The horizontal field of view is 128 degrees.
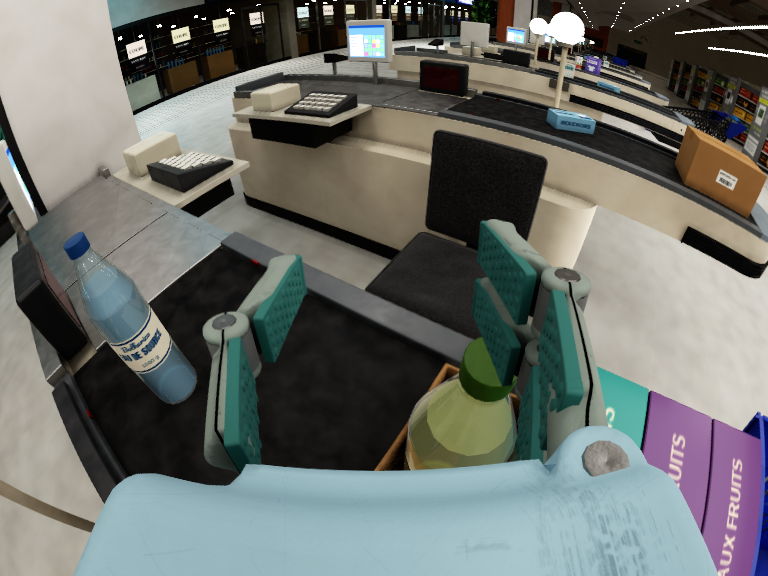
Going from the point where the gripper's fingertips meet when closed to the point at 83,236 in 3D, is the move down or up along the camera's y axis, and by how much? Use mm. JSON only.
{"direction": "up", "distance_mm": 57}

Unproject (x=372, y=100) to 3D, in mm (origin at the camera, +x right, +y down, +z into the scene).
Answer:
(-60, -986, 1630)

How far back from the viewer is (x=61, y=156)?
40.50 inches

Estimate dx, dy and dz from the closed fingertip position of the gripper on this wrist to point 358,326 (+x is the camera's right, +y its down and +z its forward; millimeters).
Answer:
(-45, 64, 438)

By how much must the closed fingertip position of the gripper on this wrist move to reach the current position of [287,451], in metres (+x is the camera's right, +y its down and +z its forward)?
(-0.132, 0.219, 0.285)

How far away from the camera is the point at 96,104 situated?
1.076m

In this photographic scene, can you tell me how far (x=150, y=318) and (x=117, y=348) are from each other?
0.204 ft

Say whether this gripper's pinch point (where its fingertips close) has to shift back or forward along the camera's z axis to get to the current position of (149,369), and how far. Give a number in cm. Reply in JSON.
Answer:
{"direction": "forward", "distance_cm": 25.7}

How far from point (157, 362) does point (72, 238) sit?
7.96 inches

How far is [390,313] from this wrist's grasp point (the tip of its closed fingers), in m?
0.438

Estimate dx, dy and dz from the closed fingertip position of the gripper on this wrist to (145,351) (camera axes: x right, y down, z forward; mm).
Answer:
(-314, 83, 241)

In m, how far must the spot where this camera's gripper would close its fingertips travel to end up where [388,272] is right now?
1.132

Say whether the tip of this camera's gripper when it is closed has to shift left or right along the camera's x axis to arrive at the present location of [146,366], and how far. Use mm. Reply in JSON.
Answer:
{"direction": "left", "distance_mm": 324}

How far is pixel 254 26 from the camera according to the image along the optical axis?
29.191 feet

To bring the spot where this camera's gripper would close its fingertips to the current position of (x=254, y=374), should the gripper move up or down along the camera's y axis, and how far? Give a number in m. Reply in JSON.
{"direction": "down", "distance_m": 0.027}

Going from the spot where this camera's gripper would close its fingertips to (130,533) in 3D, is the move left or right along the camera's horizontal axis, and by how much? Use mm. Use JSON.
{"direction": "left", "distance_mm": 33}

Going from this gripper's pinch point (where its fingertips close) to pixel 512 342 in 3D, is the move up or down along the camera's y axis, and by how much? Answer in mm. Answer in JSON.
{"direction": "down", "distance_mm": 17}

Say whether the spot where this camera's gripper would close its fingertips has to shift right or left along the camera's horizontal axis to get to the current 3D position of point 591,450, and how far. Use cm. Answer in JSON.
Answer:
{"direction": "right", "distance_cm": 2.7}

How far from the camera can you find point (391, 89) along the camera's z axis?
6.000 ft
